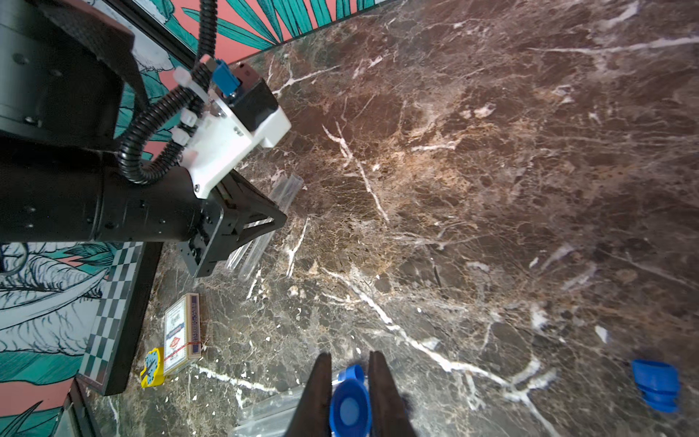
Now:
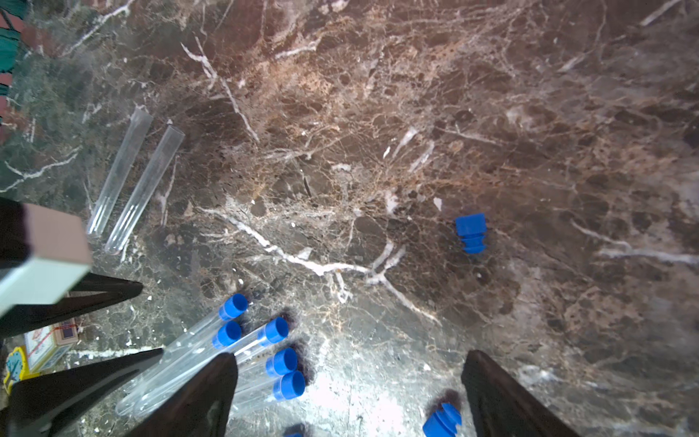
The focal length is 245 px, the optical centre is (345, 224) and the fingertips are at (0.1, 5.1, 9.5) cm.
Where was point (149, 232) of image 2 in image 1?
[275, 279]
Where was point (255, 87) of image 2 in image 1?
[388, 173]
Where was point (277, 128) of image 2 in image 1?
[408, 213]
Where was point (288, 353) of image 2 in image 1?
out of view
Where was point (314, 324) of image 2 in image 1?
[436, 422]
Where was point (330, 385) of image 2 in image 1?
out of view
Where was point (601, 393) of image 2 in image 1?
out of view
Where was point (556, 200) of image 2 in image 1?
out of view
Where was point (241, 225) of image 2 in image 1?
[364, 296]
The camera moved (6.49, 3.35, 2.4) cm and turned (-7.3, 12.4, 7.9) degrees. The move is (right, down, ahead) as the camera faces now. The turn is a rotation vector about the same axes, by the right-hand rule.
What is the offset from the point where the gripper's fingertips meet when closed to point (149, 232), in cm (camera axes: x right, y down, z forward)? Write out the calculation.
Match in image 1: (275, 279)
Lens distortion: small
With the camera's turn undone = (275, 279) rotated by (7.3, -12.4, -7.9) degrees = (222, 264)
Shift in x = 222 - 149 = 73 px
Pixels from centre = 222 - 345 = -123 px
Depth = (focal length · move right - pixels from centre · move ahead) / shift = (245 · 6.49 - (-123) · 2.4) / 73 = (1590.05 - (-295.2)) / 73 = 1885.25 / 73 = 25.8 cm
Right of the camera = (x - centre x) · depth / focal length = (149 - 345) · 25.8 / 245 = -20.6 cm
Down from the camera = (y - centre y) · depth / focal length = (232 - 224) · 25.8 / 245 = 0.8 cm
From the fingertips = (right, down, depth) - fingertips = (-20.6, 0.8, 25.8) - (0.1, 5.1, 9.5) = (-20.7, -4.3, 16.3) cm
Between the fingers? no
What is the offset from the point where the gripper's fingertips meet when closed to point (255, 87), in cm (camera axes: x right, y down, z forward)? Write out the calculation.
Match in image 1: (388, 173)
Lens distortion: small
With the camera's turn undone = (388, 173) rotated by (7.3, -12.4, -7.9) degrees = (325, 138)
Shift in x = 325 - 255 = 70 px
Pixels from centre = 325 - 345 = -20 px
Depth = (focal length · move right - pixels from centre · move ahead) / shift = (245 · 6.49 - (-20) · 2.4) / 70 = (1590.05 - (-48)) / 70 = 1638.05 / 70 = 23.4 cm
Right of the camera ≈ -8.7 cm
Down from the camera ≈ -12.2 cm
From the fingertips = (right, down, depth) - fingertips = (-8.7, -12.2, 23.4) - (0.1, 5.1, 9.5) = (-8.8, -17.3, 13.9) cm
Between the fingers? no
